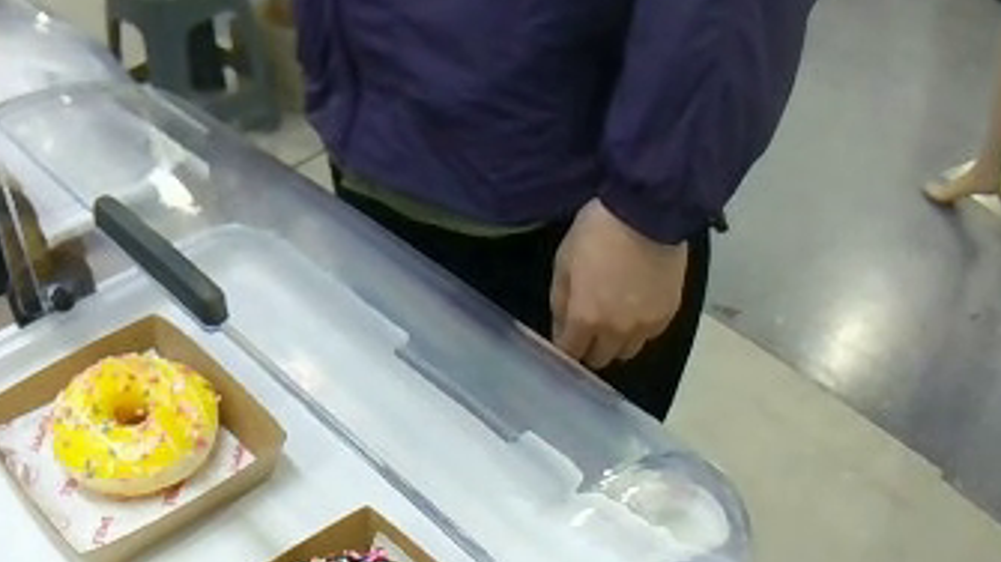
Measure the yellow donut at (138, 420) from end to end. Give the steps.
Physical size ≈ 9.2 cm
Edges: (52, 424), (216, 424)
Apparent size = 216 − 52 = 164 px
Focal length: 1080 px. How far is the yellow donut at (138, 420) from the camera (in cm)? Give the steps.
Distance = focal length × physical size / apparent size = 1080 × 9.2 / 164 = 60.6 cm
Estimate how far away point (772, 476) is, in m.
1.595
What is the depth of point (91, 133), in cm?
53.7
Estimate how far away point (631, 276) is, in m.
0.628
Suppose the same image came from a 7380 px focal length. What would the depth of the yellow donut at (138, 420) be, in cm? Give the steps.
Distance = focal length × physical size / apparent size = 7380 × 9.2 / 164 = 414.0 cm
